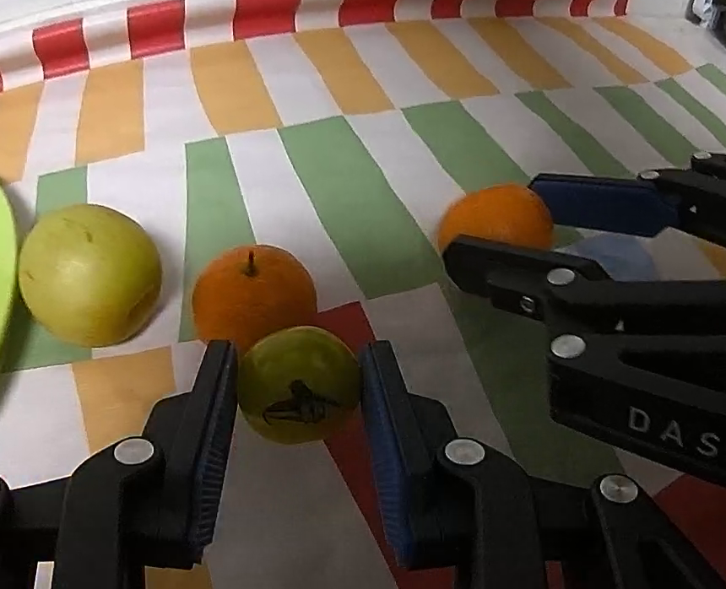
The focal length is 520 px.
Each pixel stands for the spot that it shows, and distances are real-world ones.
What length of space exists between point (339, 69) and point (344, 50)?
0.027 metres

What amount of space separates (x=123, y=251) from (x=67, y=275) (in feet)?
0.065

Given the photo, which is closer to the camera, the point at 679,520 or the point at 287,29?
the point at 679,520

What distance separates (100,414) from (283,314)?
0.233 ft

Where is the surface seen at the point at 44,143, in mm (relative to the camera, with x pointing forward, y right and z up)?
(236, -174, 80)

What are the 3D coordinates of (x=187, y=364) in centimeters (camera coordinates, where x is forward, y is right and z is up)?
(17.0, -5.9, -2.5)

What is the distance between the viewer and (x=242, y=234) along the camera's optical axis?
0.208 meters

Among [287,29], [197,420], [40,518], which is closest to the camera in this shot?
[40,518]

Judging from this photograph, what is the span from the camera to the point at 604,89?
312 mm

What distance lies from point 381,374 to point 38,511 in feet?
0.237

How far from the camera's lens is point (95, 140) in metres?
0.240

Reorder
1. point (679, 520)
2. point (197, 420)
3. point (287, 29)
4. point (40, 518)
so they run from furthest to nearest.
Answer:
point (287, 29)
point (679, 520)
point (197, 420)
point (40, 518)

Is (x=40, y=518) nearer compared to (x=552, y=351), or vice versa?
(x=40, y=518)

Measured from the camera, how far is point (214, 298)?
153 mm

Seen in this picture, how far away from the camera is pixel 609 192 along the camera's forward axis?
0.523ft

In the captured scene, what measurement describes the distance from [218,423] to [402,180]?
0.167 m

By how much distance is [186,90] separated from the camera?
27.1 centimetres

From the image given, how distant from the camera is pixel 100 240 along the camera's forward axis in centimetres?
14.5

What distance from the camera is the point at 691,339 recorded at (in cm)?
8.8

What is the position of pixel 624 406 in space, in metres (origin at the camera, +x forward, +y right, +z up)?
(0.088, 0.049, -0.022)

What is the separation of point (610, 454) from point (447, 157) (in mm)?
158

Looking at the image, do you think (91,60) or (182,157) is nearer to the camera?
(182,157)

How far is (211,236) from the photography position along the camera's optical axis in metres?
0.205
